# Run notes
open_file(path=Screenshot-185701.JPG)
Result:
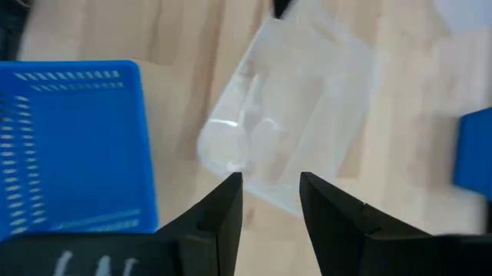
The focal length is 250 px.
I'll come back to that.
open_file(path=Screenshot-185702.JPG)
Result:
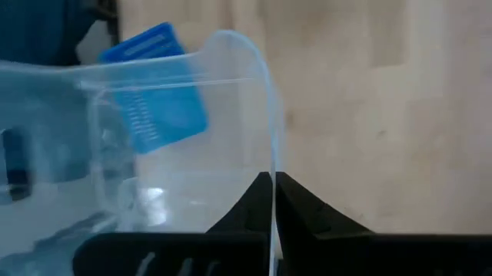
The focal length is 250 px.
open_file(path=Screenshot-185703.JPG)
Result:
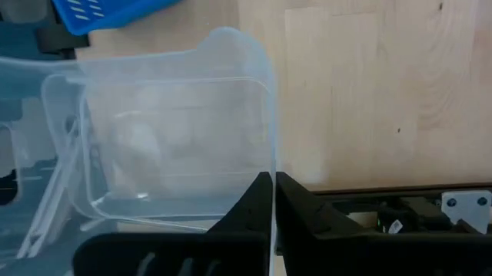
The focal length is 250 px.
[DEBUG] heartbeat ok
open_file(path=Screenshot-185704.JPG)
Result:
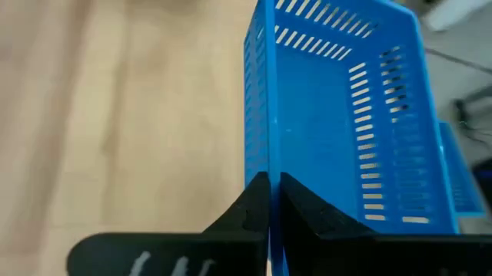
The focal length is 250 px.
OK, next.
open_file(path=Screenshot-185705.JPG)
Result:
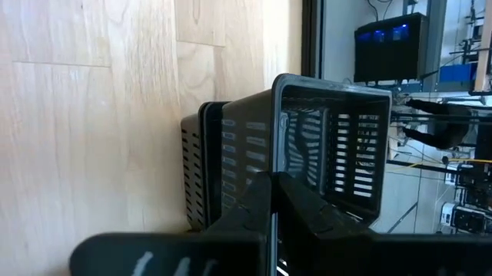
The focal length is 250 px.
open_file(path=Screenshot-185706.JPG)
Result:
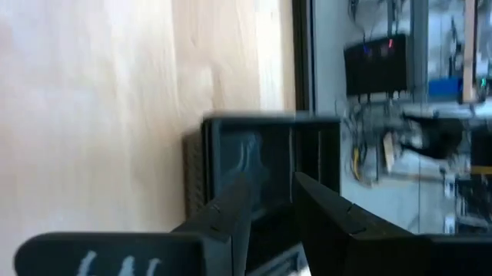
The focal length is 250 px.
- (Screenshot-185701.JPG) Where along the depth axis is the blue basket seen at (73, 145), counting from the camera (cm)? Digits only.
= 24.8
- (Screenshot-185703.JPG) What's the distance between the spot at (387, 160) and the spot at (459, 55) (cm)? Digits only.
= 12.8
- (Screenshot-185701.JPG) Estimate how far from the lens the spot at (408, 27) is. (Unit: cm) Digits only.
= 39.6
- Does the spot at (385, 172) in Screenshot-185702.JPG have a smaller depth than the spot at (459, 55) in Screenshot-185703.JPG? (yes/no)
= no
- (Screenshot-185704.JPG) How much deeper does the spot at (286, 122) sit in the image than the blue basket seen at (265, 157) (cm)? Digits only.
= 7.1
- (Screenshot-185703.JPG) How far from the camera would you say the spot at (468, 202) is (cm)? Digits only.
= 26.4
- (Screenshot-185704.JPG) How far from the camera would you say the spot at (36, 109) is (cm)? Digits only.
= 25.3
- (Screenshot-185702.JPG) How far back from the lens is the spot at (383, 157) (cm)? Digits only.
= 35.5
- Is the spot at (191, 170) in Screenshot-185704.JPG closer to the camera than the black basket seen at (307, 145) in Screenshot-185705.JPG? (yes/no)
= no
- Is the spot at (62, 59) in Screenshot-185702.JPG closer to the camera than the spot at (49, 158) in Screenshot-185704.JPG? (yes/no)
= no
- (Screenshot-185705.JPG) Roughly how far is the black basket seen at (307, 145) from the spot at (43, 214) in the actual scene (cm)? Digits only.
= 19.1
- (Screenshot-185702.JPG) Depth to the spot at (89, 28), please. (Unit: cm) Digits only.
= 39.9
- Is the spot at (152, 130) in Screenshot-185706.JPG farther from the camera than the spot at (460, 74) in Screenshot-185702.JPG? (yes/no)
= no
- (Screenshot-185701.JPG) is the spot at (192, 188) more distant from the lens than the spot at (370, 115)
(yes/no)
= no
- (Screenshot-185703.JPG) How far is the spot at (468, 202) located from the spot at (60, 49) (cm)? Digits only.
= 47.9
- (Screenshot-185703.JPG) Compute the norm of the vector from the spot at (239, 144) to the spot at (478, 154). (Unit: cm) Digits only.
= 26.6
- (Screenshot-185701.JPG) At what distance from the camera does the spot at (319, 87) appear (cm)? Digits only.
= 34.2
